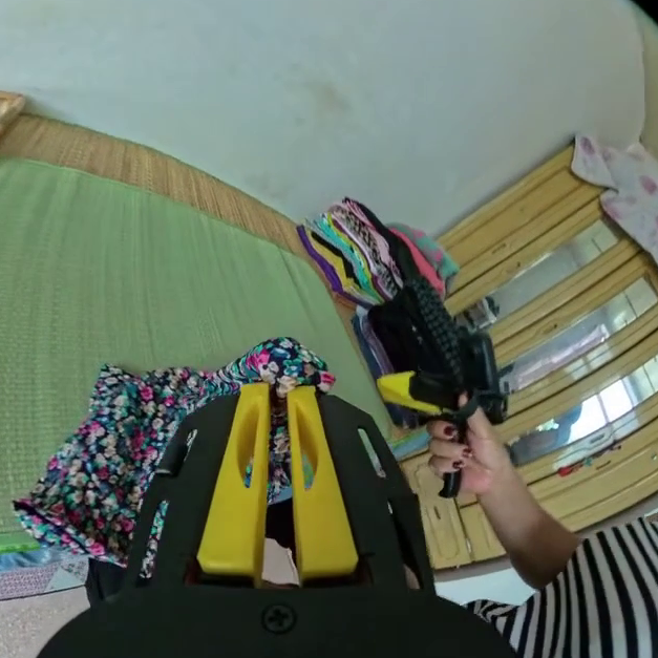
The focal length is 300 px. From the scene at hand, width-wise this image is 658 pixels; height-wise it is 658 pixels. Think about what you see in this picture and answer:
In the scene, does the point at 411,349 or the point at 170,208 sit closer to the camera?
the point at 170,208

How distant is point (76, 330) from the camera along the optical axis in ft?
1.116

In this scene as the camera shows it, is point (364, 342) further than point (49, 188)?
Yes

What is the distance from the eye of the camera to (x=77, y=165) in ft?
1.733

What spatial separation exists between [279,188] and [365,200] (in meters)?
0.462

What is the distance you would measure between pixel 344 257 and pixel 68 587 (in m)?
1.463

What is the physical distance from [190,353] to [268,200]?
3.113ft

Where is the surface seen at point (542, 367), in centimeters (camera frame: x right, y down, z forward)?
(117.1, 14.2, 141.3)

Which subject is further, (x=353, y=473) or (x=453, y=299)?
(x=453, y=299)

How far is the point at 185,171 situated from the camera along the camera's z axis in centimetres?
88.4

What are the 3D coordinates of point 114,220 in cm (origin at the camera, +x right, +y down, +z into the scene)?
(-44.6, -26.4, 53.0)

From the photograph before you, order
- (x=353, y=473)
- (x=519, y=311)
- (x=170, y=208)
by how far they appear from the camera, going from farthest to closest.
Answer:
(x=519, y=311) → (x=170, y=208) → (x=353, y=473)

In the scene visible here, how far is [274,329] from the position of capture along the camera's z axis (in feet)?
2.472

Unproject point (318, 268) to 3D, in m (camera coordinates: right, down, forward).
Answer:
(-0.040, -0.253, 1.238)

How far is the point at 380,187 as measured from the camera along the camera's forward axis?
1421mm

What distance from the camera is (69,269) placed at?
38.6 centimetres

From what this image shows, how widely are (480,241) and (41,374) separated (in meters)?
1.986

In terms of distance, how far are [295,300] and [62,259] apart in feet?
2.124

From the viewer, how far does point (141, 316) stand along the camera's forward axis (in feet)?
1.490

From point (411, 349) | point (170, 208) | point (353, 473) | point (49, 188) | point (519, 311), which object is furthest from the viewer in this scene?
point (519, 311)

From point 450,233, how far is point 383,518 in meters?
2.005

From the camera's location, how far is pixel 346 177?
4.265 ft

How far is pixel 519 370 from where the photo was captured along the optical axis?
1.474 metres
